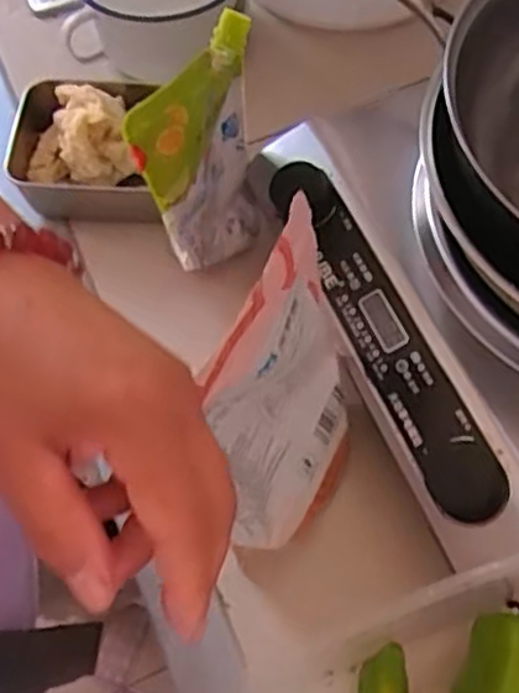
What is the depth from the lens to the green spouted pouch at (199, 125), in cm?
53.9
